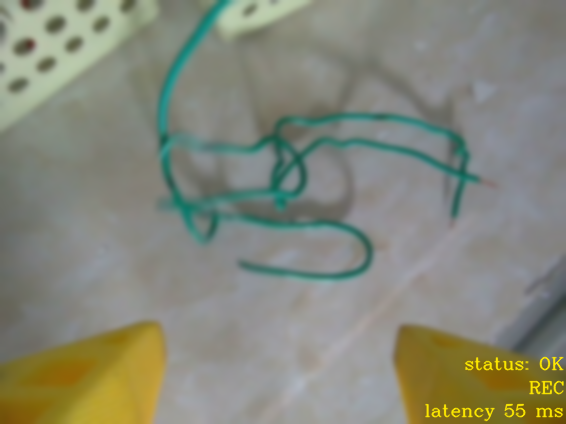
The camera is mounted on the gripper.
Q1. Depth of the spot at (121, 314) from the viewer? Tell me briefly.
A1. 6.6 inches from the camera.

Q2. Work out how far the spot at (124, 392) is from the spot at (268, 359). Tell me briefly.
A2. Close to 4.3 inches.

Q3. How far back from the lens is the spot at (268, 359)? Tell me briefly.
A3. Approximately 6.8 inches.

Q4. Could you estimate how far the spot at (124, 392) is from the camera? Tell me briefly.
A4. Maybe 2.8 inches.

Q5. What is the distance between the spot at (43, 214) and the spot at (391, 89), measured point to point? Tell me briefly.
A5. I'd say 7.4 inches.

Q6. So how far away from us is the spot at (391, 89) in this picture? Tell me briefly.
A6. Maybe 7.3 inches.

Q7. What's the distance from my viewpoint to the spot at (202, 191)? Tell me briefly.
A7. Close to 6.9 inches.

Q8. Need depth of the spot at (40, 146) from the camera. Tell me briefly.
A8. That's 6.6 inches.

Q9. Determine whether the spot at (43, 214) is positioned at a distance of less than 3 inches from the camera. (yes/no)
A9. No

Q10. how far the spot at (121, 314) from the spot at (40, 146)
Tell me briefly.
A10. Estimated: 3.6 inches.

